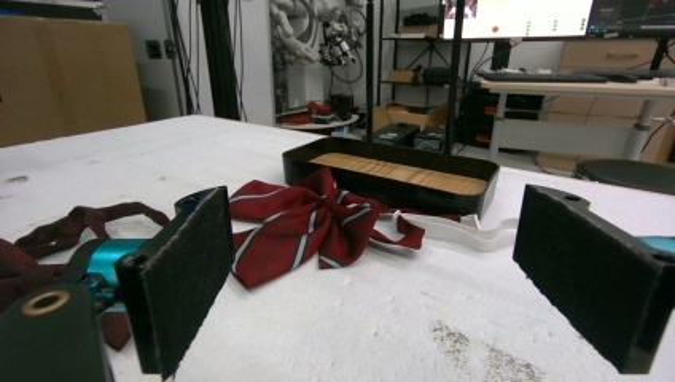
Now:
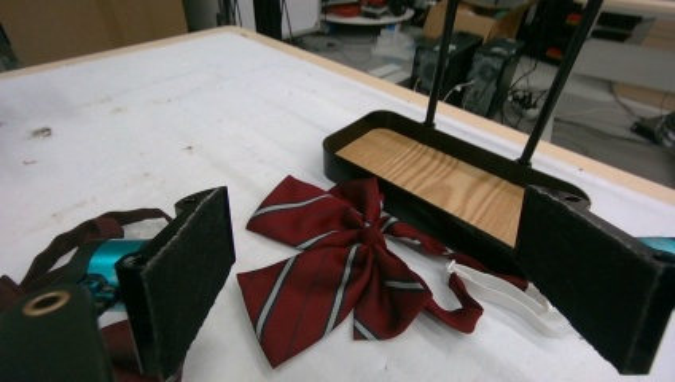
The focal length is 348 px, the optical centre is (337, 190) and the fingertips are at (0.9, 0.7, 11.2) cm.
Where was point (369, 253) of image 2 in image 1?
[327, 213]
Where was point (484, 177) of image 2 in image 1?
[420, 171]
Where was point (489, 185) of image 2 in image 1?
[425, 174]
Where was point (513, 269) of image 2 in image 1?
[451, 211]
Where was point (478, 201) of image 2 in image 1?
[420, 179]
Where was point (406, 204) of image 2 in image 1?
[357, 183]
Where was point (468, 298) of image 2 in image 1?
[411, 226]
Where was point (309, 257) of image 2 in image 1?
[274, 224]
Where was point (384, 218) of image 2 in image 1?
[338, 192]
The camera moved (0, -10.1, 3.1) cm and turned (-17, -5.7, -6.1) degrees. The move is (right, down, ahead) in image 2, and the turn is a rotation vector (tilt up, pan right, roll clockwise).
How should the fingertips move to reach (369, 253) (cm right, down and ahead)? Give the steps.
Same point in image 1: (327, 213)
Lens distortion: small
Without the rotation = (327, 213) rotated by (17, 5.7, 6.1) degrees = (365, 109)
Disparity in y = 109 - 253 = -144 px
Pixels from centre = 109 - 190 = -81 px
Depth = (focal length · move down - pixels from centre · move ahead) / disparity = (348 · (-10.1) - (-81) · 3.1) / (-144) = (-3514.8 - (-251.1)) / (-144) = -3263.7 / (-144) = 22.7 cm
Right of the camera = (x - centre x) · depth / focal length = (369 - 337) · 22.7 / 348 = 2.1 cm
Down from the camera = (y - centre y) · depth / focal length = (253 - 190) · 22.7 / 348 = 4.1 cm
Offset = (right, down, depth) - fingertips = (2.1, 4.1, 22.7) - (0.9, 0.7, 11.2) = (1.2, 3.4, 11.5) cm
If I closed now, would that point be between the fingertips? no
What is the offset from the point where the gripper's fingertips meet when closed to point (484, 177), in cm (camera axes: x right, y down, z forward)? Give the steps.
Same point in image 1: (420, 171)
Lens distortion: small
Without the rotation = (420, 171) rotated by (17, 5.7, 6.1) degrees = (472, 72)
Disparity in y = 72 - 177 = -105 px
Pixels from centre = 72 - 190 = -118 px
Depth = (focal length · move down - pixels from centre · move ahead) / disparity = (348 · (-10.1) - (-118) · 3.1) / (-105) = (-3514.8 - (-365.8)) / (-105) = -3149 / (-105) = 30.0 cm
Right of the camera = (x - centre x) · depth / focal length = (484 - 337) · 30.0 / 348 = 12.7 cm
Down from the camera = (y - centre y) · depth / focal length = (177 - 190) · 30.0 / 348 = -1.1 cm
Offset = (right, down, depth) - fingertips = (12.7, -1.1, 30.0) - (0.9, 0.7, 11.2) = (11.8, -1.8, 18.8) cm
If I closed now, would that point be between the fingertips? no
